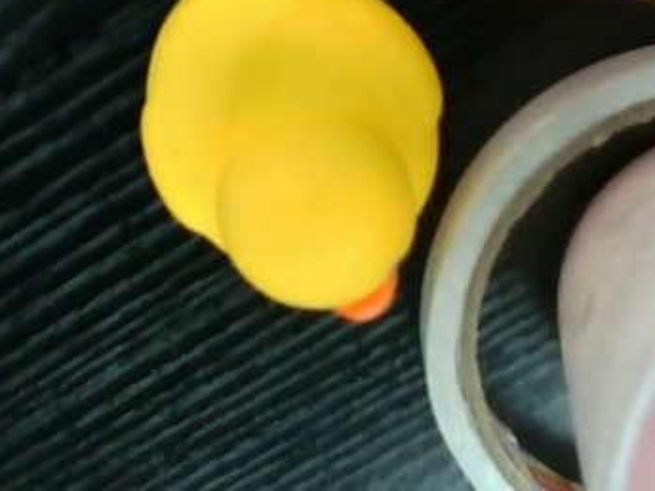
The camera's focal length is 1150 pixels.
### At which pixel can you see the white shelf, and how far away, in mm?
There isn't a white shelf in this view.

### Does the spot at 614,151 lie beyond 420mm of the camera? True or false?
false

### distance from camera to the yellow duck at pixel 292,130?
Its depth is about 178mm.

